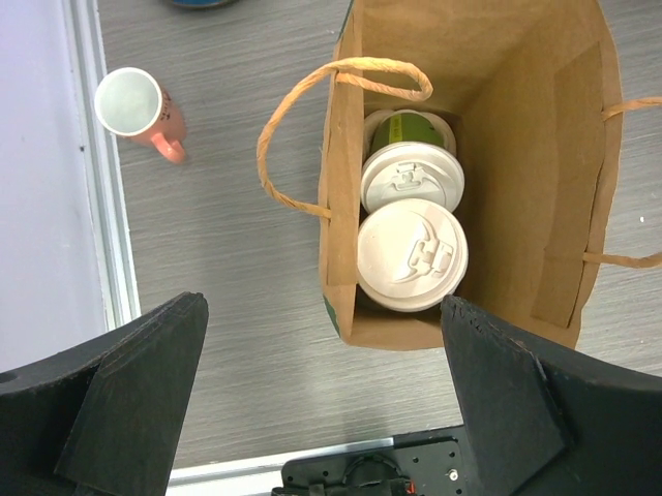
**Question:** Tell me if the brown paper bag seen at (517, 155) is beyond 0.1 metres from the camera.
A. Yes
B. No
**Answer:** A. Yes

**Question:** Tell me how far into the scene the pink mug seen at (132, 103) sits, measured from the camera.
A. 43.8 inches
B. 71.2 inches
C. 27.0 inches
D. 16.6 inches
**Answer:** D. 16.6 inches

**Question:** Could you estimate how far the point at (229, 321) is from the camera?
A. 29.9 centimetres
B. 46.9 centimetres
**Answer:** B. 46.9 centimetres

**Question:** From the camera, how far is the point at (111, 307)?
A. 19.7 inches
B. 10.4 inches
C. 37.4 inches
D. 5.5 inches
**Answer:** A. 19.7 inches

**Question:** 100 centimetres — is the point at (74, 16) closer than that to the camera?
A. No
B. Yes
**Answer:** B. Yes

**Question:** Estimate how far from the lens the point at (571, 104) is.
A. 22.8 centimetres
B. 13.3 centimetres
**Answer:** A. 22.8 centimetres

